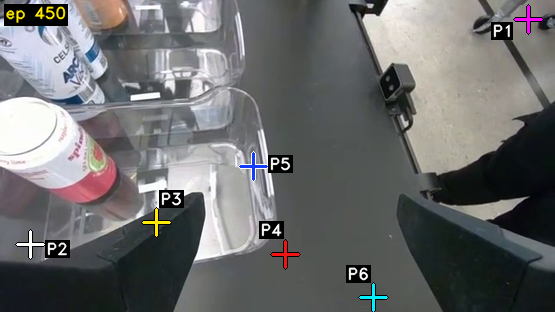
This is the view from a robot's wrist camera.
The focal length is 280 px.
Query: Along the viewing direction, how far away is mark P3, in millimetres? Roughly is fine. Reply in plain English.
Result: The camera is separated from mark P3 by 78 mm.
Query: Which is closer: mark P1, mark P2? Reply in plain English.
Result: In this photo, of mark P1 and mark P2, the one closer to the camera is mark P2.
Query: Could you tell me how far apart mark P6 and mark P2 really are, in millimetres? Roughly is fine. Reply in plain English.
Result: As the crow flies, mark P6 to mark P2 is 371 mm.
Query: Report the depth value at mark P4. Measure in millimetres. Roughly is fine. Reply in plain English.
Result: Mark P4 is at a depth of 331 mm.
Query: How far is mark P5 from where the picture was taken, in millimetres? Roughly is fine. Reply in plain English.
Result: Mark P5 has a depth from the camera of 349 mm.
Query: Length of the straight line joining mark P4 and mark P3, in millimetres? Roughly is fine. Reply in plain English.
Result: Measured point to point, mark P4 and mark P3 are 273 mm apart.
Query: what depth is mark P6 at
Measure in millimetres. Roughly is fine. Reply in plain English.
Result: From where the picture was taken, mark P6 is about 324 mm away.
